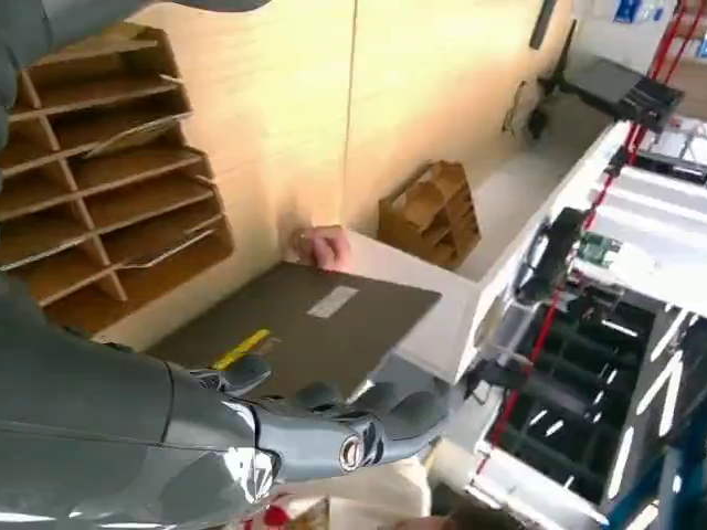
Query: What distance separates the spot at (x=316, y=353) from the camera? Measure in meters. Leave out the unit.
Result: 0.46
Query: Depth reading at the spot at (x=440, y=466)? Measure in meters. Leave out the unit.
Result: 3.00
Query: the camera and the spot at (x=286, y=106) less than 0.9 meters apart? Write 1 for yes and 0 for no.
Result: 1
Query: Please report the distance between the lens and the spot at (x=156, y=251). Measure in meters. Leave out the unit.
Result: 0.32
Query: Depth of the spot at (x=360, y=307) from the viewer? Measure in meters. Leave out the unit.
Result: 0.53
